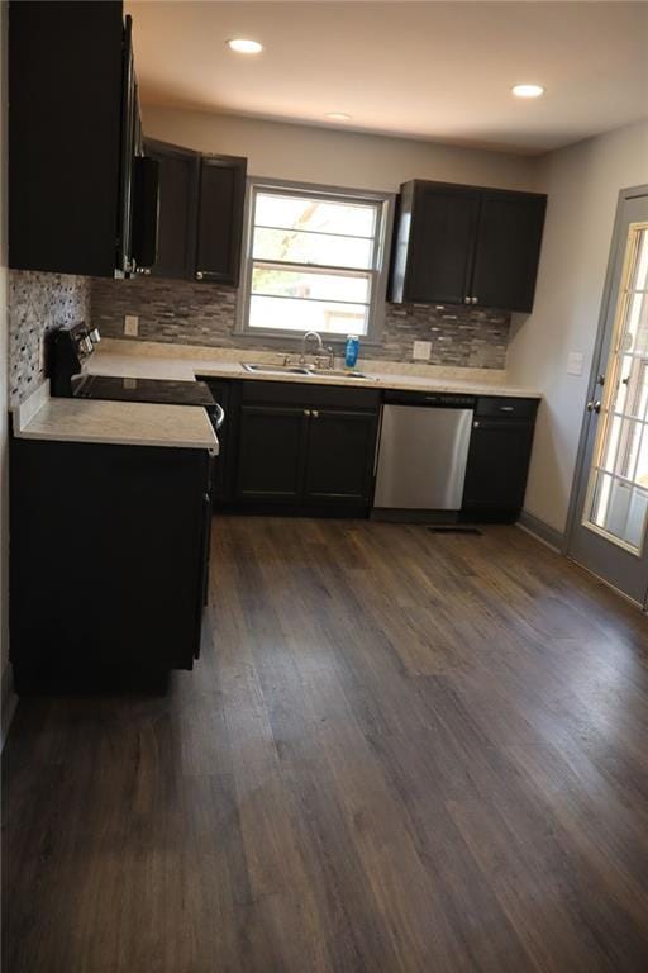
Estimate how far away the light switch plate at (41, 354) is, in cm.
288.7
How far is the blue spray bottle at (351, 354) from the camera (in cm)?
520.7
